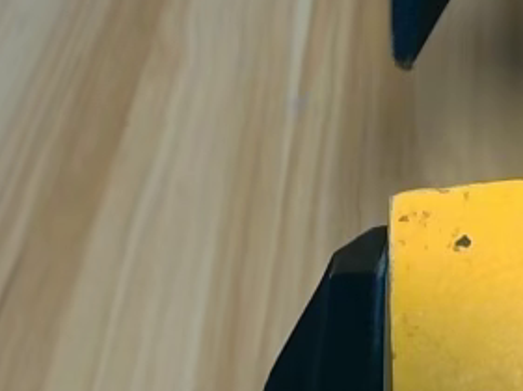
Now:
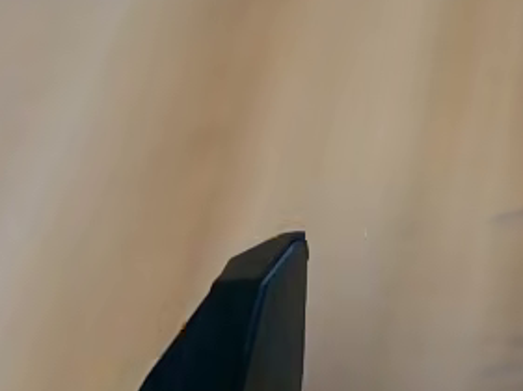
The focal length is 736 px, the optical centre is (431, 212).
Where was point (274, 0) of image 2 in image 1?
out of view
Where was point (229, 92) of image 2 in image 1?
out of view
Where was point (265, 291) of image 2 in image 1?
on the gripper
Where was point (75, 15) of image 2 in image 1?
out of view
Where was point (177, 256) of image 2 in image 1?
out of view
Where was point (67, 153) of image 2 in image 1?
out of view
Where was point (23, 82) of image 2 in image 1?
out of view
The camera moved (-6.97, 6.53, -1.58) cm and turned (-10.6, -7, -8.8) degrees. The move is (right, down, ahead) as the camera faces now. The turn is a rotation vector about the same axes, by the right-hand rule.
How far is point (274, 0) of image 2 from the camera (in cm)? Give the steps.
Same point in image 1: out of view, so can't triangulate
Depth by eye ~ 30.4 cm
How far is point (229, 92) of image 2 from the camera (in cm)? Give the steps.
Same point in image 1: out of view, so can't triangulate
Depth by eye ~ 28.8 cm
